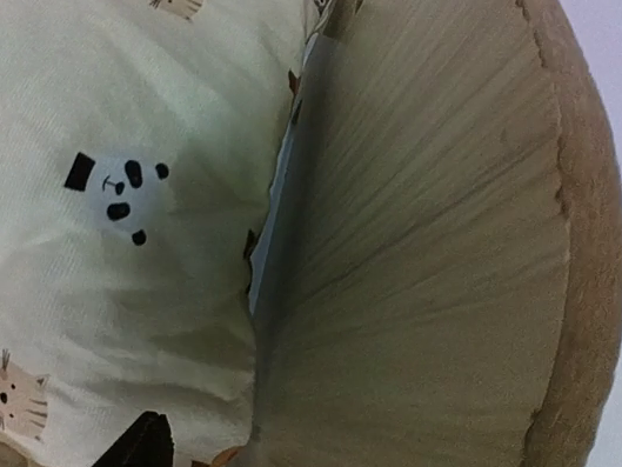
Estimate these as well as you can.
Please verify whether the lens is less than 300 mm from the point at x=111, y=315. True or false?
true
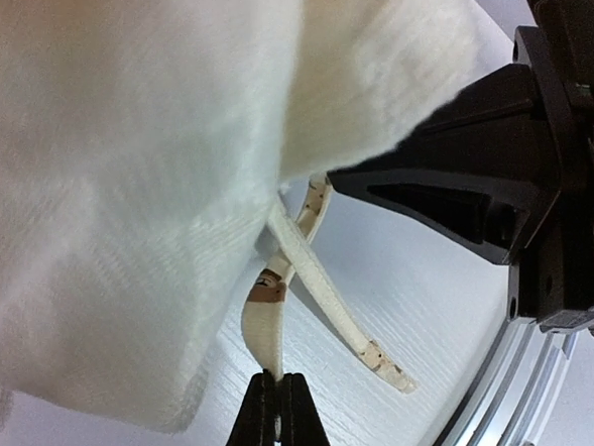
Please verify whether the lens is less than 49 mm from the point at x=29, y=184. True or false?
false
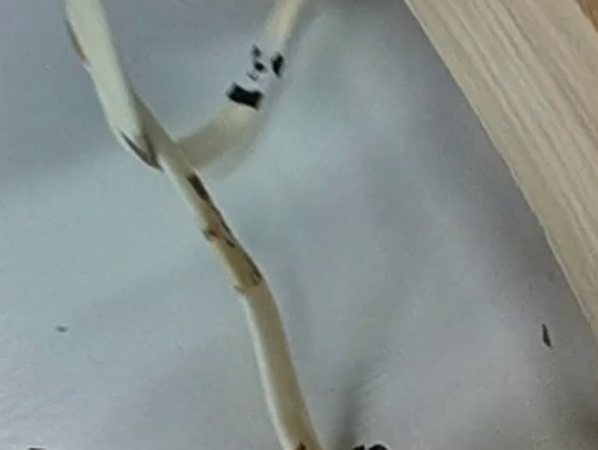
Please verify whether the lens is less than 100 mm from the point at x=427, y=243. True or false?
false
